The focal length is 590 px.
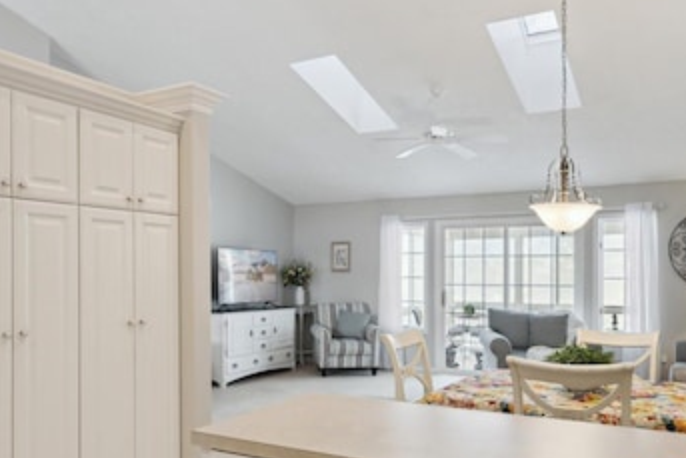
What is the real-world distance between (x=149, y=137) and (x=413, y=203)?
5.45 m

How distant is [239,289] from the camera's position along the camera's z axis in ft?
23.9

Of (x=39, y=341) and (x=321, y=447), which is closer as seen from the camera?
(x=321, y=447)

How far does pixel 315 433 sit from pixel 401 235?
657cm

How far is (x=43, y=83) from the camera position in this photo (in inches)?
91.6

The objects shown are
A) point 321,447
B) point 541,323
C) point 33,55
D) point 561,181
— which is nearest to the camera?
point 321,447

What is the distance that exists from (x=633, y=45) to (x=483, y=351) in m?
3.87

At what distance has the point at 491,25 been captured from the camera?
4505mm

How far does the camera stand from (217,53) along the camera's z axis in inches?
198

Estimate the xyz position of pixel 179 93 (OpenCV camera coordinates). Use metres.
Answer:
(-0.79, -0.65, 2.95)

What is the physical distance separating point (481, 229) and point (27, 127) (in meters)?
6.04

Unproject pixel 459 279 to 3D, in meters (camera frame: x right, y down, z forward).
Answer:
(1.51, 0.67, 7.65)

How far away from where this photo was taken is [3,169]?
2185 mm

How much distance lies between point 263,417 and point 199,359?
1387 millimetres

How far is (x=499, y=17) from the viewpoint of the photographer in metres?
4.12

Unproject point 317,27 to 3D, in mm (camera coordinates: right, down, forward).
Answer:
(-189, -1474, 4524)

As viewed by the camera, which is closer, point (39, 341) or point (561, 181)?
point (39, 341)

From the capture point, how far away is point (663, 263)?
6.41m

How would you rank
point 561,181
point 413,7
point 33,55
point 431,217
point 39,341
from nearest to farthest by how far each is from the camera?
1. point 39,341
2. point 561,181
3. point 413,7
4. point 33,55
5. point 431,217

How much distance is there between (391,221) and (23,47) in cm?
456

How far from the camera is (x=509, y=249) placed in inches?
290

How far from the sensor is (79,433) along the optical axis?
2.35 metres

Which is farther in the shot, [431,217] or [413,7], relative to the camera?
[431,217]
